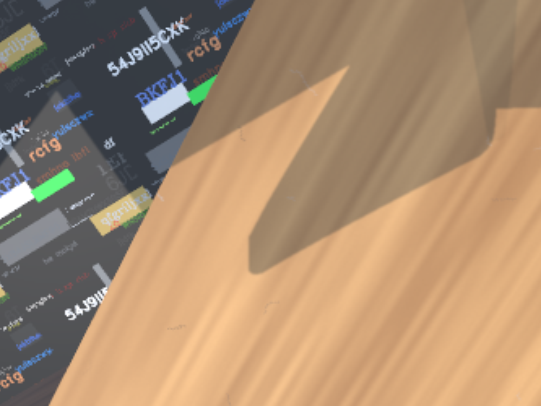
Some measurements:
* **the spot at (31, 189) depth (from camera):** 43.4 inches.
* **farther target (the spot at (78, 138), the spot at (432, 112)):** The spot at (78, 138).
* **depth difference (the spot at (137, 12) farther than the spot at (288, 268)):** 33.5 inches.
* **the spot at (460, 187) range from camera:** 7.1 inches.
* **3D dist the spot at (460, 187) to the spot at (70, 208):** 38.4 inches.
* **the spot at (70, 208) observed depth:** 43.7 inches.
